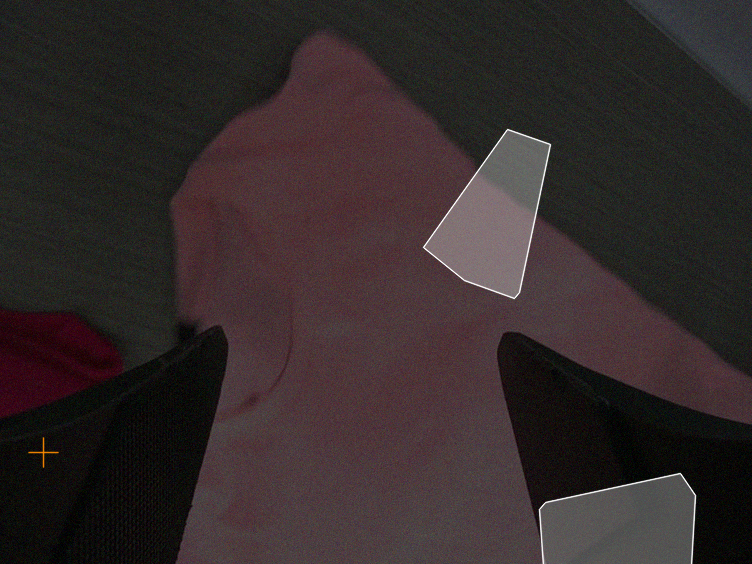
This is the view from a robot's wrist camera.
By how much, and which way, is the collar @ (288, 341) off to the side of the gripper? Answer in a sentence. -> It comes to 2.1 inches to the left.
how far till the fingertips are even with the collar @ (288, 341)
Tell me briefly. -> Around 3.2 inches forward.
